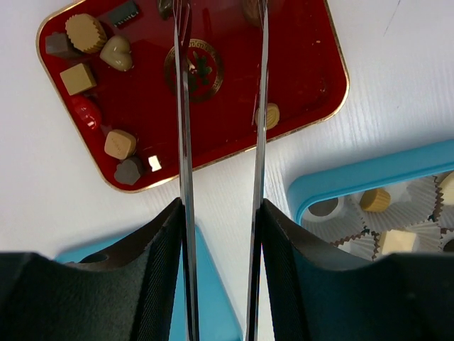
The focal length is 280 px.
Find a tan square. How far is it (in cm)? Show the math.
Pixel: (78, 78)
Edges: (64, 85), (91, 73)
Span in pixels = √((91 − 64)² + (85 − 73)²) = 30 px
Physical span ≈ 2.6 cm
Distance = focal length × physical span ÷ span in pixels = 280 × 2.6 ÷ 30 = 24.3 cm
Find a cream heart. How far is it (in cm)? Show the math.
Pixel: (115, 53)
Edges: (111, 65), (128, 40)
Span in pixels = √((128 − 111)² + (65 − 40)²) = 30 px
Physical span ≈ 2.6 cm
Distance = focal length × physical span ÷ span in pixels = 280 × 2.6 ÷ 30 = 24.3 cm
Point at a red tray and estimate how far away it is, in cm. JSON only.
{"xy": [308, 87], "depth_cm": 24.6}
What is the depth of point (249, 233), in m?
0.293
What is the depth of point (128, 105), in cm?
26.4
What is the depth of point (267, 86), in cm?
24.5
